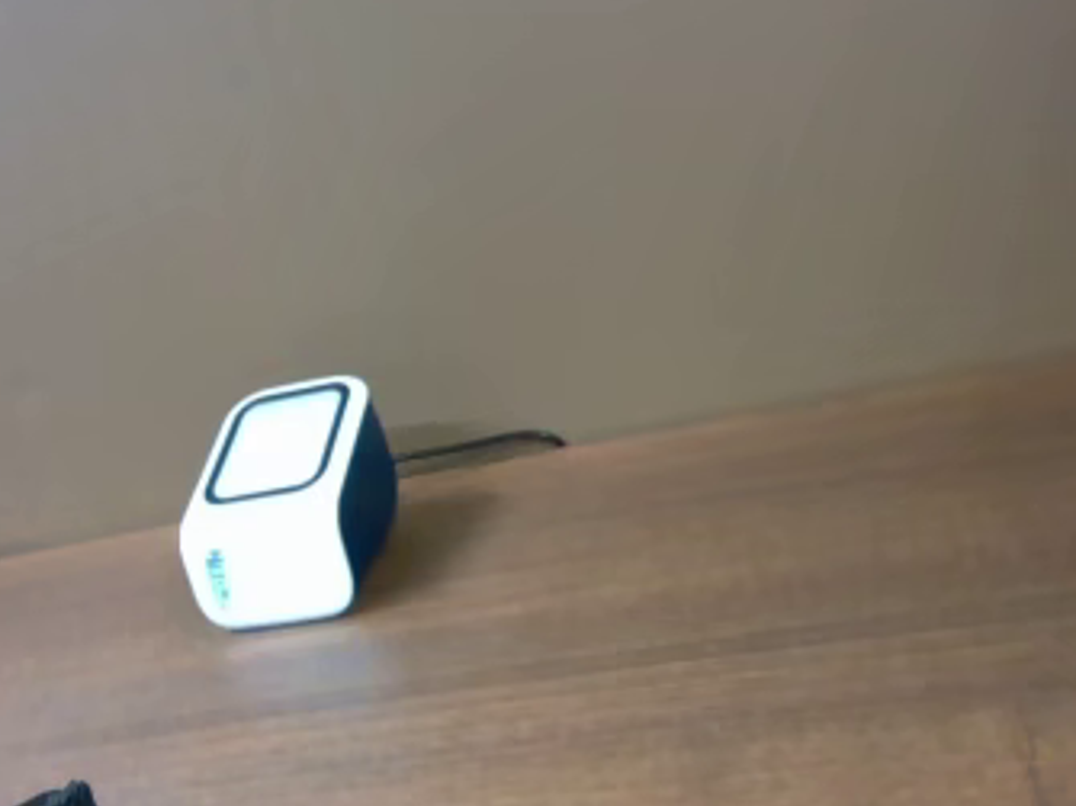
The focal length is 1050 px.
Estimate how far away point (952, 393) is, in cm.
58.0
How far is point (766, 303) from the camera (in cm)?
59.7
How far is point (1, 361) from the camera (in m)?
0.654
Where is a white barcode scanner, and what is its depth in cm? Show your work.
Position in the image: (290, 502)
Edges: (185, 521), (398, 485)
Apparent size = √((398 - 185)² + (521 - 485)²) = 216 px
True size ≈ 11.5 cm
Depth = focal length · true size / apparent size = 1050 · 11.5 / 216 = 55.9 cm
